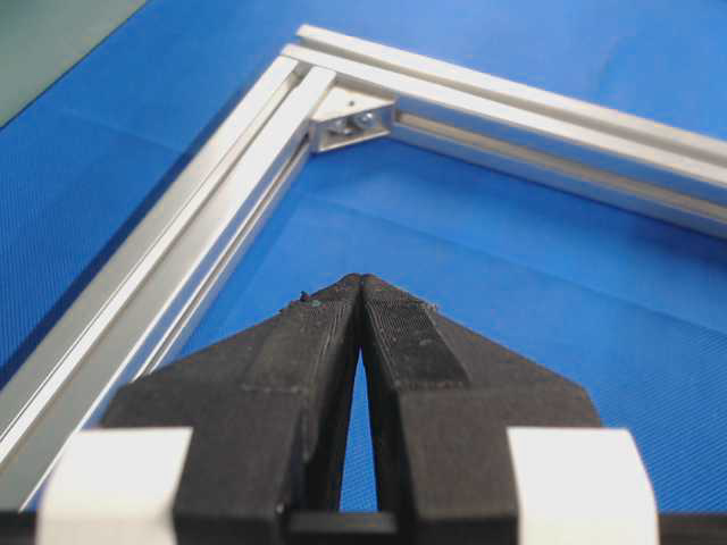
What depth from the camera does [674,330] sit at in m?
0.27

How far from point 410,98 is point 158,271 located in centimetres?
13.4

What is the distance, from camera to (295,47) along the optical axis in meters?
0.34

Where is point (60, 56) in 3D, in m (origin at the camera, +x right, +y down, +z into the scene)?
(-0.146, -0.106, 0.362)

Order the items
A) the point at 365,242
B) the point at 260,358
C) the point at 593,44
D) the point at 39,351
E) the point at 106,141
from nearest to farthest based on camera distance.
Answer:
1. the point at 260,358
2. the point at 39,351
3. the point at 365,242
4. the point at 106,141
5. the point at 593,44

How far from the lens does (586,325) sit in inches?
10.66

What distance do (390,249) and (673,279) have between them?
11.3 centimetres

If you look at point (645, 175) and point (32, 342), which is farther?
point (645, 175)

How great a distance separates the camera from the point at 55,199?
29.8cm

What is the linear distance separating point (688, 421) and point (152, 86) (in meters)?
0.27

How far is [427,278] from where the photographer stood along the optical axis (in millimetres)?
281

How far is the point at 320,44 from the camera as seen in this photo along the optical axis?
0.34m

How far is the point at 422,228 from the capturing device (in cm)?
29.8

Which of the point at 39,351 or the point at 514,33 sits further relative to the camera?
the point at 514,33

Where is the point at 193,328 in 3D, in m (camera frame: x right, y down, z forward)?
(-0.057, 0.022, 0.260)

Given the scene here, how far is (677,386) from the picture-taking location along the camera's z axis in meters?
0.26

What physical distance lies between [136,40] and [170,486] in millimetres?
352

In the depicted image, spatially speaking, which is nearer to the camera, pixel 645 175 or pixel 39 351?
pixel 39 351

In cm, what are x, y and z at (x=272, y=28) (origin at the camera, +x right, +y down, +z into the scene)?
(-4.2, -12.8, 38.7)

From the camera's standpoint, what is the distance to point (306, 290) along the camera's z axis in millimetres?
275

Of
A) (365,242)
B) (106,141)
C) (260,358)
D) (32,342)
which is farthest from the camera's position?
(106,141)

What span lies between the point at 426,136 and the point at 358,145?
0.03 metres

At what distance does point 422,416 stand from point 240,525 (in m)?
0.02
